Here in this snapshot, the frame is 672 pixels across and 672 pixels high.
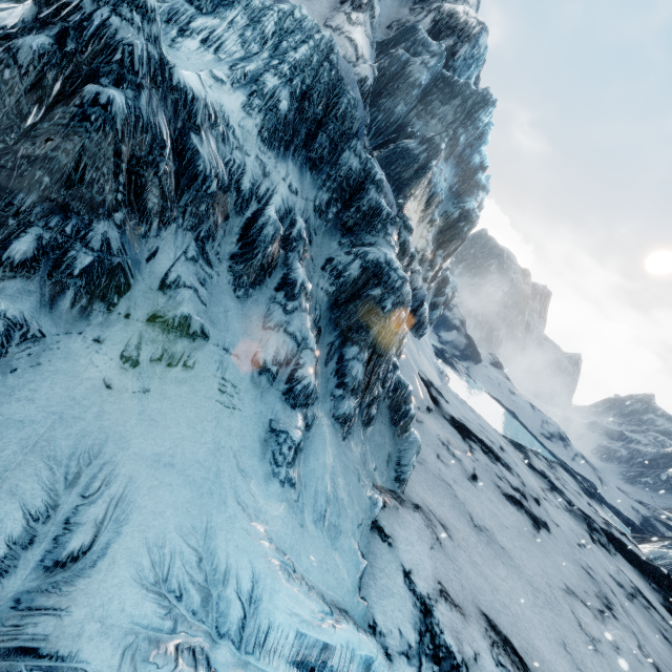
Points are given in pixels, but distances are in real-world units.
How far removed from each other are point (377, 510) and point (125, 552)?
3834 mm

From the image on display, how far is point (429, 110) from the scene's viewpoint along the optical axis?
19.4m

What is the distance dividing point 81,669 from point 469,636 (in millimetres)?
4697

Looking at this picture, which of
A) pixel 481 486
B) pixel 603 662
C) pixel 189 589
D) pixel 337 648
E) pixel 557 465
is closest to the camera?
pixel 189 589

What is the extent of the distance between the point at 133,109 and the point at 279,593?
13.4 ft

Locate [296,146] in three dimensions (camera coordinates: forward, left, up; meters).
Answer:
(5.35, 0.63, 3.02)

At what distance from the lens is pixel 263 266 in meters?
4.27

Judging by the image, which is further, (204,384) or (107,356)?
(204,384)

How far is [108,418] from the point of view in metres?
2.57

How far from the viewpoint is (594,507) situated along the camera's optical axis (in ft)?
84.4

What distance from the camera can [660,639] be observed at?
11.0 m

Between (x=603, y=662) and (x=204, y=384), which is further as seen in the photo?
(x=603, y=662)

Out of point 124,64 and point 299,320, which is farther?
point 299,320

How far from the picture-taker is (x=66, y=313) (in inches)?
104

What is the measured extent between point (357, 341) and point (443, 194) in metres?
18.7

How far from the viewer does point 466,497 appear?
343 inches

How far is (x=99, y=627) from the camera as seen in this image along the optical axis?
1.82 meters

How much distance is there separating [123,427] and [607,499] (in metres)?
53.4

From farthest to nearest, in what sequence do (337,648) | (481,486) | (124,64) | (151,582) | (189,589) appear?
(481,486), (337,648), (124,64), (189,589), (151,582)

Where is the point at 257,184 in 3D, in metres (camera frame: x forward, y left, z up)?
(4.55, 1.06, 2.05)

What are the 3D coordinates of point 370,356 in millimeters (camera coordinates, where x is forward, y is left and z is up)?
(5637, -572, -343)

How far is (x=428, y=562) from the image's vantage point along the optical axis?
5141mm

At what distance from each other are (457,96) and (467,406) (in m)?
18.1
